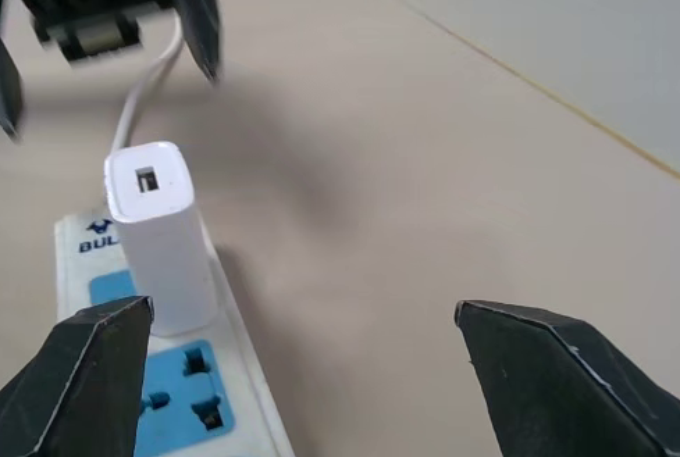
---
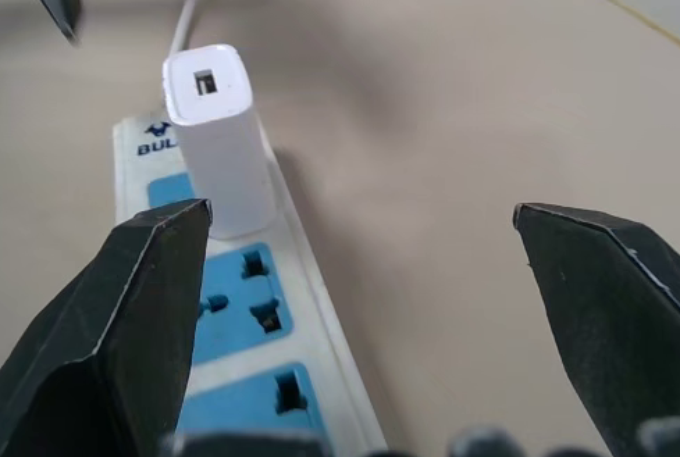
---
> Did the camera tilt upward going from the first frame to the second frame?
no
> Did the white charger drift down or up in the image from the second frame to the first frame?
down
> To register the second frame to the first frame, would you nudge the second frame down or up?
down
